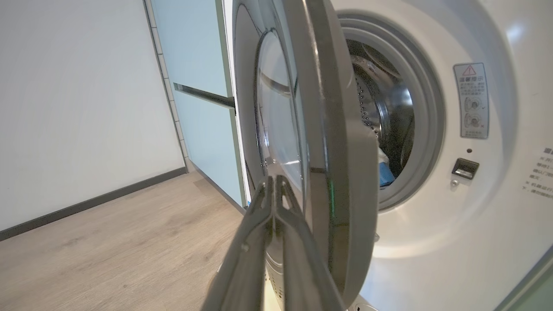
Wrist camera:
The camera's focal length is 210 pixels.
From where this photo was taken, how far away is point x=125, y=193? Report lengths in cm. roughly 109.0 centimeters
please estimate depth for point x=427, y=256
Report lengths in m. roughly 0.307 meters
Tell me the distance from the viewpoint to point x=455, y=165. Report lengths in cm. roughly 25.7 centimeters
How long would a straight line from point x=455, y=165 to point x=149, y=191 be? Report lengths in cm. roughly 123.8 centimeters
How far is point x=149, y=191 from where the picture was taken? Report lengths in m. roughly 1.103 meters
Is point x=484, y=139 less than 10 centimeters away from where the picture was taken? no
